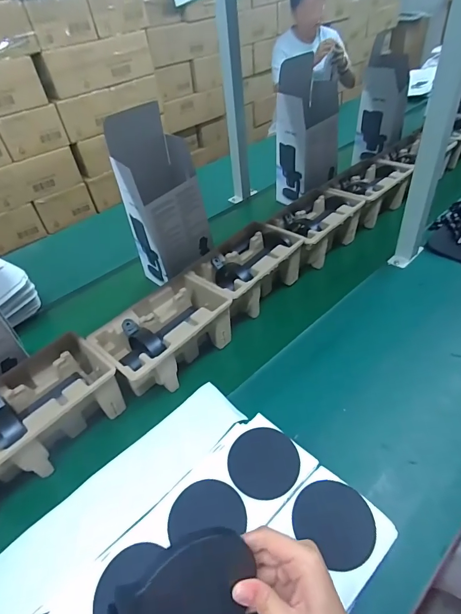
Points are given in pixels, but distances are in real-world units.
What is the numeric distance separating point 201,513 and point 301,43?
7.703 feet

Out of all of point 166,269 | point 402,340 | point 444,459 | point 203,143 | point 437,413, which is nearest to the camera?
point 444,459

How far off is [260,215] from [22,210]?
3.813ft

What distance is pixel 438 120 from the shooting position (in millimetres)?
647

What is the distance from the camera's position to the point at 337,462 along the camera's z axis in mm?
550

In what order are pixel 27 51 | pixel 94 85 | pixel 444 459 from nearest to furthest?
pixel 444 459
pixel 27 51
pixel 94 85

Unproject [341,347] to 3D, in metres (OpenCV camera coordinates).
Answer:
(0.219, 0.080, 0.711)

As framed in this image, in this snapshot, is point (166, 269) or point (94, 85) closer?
point (166, 269)

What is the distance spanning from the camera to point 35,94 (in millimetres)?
1518

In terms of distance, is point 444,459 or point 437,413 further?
point 437,413

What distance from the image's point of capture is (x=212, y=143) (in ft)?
8.07

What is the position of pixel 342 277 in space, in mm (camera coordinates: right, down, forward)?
(325, -85, 1042)

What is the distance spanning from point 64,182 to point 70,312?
1.10 meters

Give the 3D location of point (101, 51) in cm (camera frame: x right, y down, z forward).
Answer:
(-56.8, -112.8, 158.4)

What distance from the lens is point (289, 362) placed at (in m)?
0.69

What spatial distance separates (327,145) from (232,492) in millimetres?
938

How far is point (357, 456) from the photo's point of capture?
1.803 feet

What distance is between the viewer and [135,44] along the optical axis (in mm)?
1681

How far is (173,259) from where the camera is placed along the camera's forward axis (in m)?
0.80

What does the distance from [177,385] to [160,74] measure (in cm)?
212.4

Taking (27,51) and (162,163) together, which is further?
(27,51)

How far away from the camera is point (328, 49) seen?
181.8 cm

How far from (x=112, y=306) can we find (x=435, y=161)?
0.77 m
